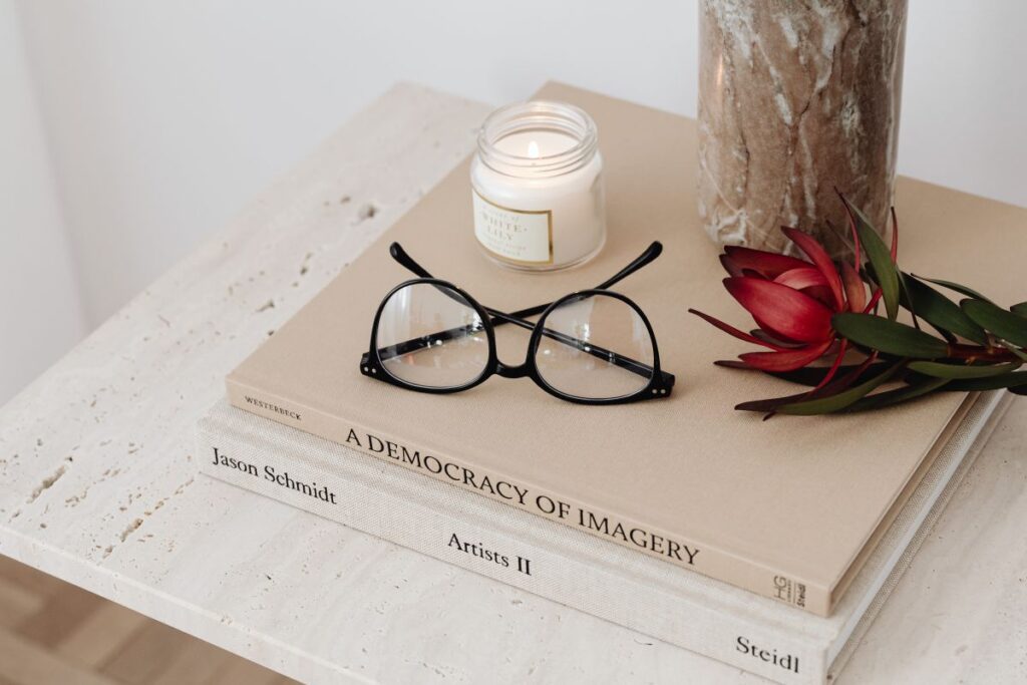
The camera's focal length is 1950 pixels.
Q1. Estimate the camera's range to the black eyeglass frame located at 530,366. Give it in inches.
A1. The black eyeglass frame located at 530,366 sits about 34.3 inches away.

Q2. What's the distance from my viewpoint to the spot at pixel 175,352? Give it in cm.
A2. 100.8 centimeters or so.

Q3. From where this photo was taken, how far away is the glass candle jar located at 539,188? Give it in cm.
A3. Looks like 91.9 centimeters.

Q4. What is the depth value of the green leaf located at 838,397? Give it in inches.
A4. The camera is 32.7 inches from the green leaf located at 838,397.

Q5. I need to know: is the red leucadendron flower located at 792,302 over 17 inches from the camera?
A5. yep

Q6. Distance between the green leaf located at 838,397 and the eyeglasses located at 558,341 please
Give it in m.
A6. I get 0.131 meters.

